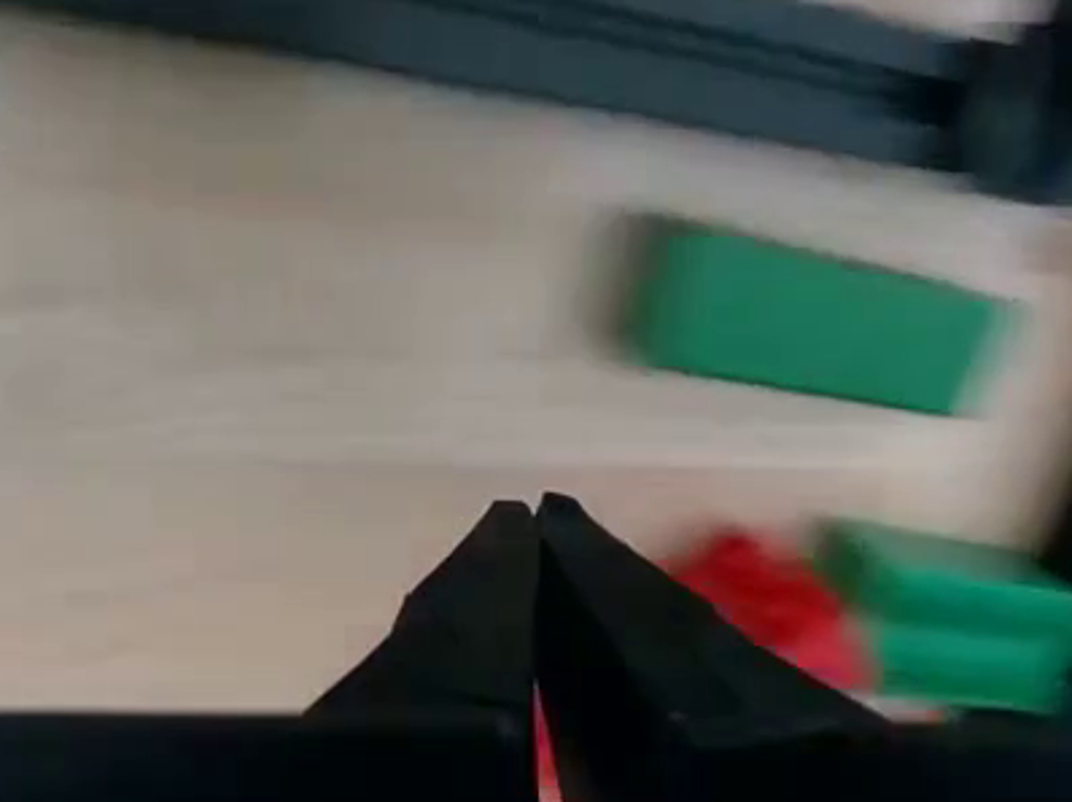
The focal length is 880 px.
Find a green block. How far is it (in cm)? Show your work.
Position in the image: (766, 313)
Edge pixels: (802, 391), (830, 260)
Apparent span = √((830 − 802)² + (391 − 260)²) = 134 px
Physical span ≈ 2.3 cm
Depth = focal length × physical span ÷ apparent span = 880 × 2.3 ÷ 134 = 15.1 cm
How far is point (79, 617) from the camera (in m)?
0.144
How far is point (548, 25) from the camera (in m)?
0.112
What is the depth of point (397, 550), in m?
0.157
